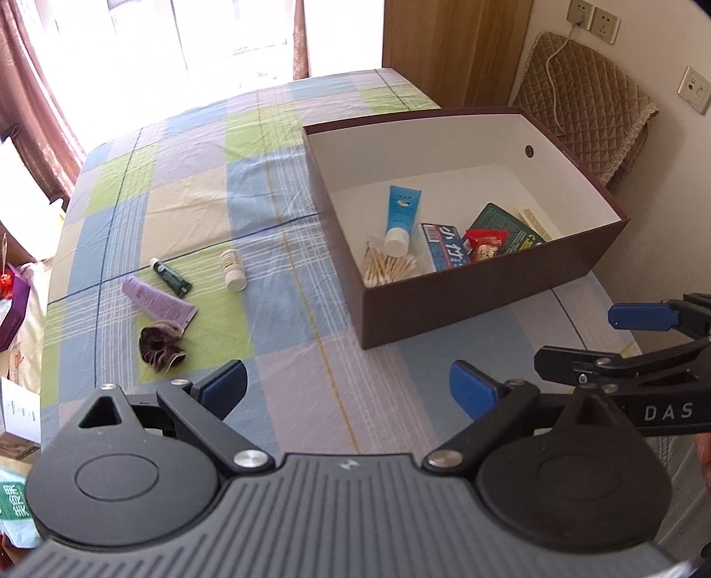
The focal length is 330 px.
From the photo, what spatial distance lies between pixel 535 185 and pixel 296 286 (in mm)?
395

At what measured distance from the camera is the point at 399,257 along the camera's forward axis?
1.267 ft

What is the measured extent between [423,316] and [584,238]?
0.193 metres

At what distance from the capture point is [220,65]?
5.170 ft

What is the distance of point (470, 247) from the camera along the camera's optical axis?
1.301ft

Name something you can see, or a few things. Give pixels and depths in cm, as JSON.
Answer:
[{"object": "plaid-clothed counter", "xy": [284, 337], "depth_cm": 35.1}, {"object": "purple tube", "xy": [158, 303], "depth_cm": 35.3}]

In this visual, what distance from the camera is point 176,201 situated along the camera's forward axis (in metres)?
0.471

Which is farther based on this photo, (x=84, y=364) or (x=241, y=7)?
(x=241, y=7)

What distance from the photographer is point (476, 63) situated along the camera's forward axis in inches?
31.00

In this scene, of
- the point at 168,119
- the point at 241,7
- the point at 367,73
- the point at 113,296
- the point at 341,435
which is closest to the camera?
the point at 341,435

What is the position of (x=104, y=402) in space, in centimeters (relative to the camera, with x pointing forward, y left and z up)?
(7.4, 7.3, -3.5)

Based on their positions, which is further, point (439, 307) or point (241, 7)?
point (241, 7)

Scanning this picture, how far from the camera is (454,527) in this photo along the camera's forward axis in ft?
0.135

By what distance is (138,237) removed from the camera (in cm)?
43.4

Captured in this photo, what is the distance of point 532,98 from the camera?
0.761 m

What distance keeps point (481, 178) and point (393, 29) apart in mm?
498

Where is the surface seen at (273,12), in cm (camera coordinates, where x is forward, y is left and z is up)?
(142.3, 44.5, 159.1)
